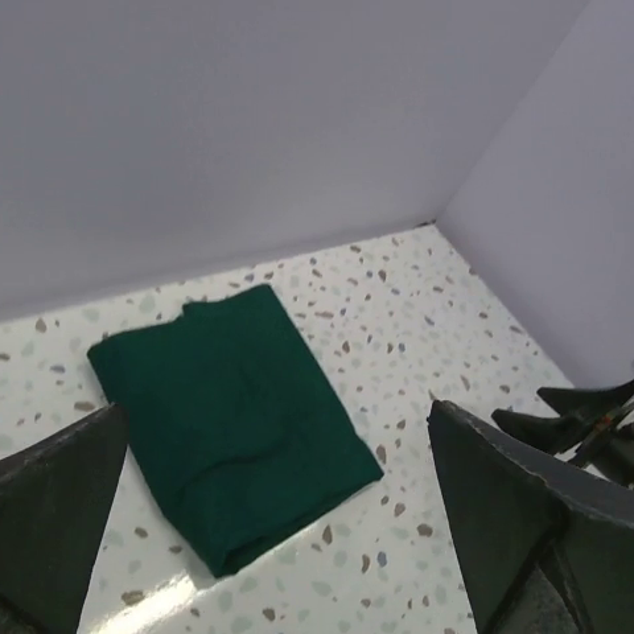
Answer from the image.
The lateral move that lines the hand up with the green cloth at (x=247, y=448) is 57 millimetres left.
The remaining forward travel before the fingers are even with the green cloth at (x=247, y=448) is 196 millimetres.
